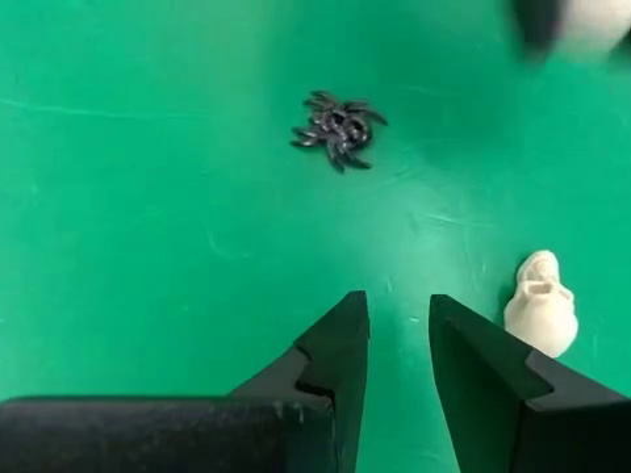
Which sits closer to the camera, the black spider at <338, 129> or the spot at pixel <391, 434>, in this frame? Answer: The spot at pixel <391, 434>.
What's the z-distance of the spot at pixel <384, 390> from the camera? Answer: 129 mm.
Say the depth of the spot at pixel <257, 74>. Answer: 156 mm.
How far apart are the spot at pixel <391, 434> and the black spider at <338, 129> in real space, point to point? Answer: 101 mm.
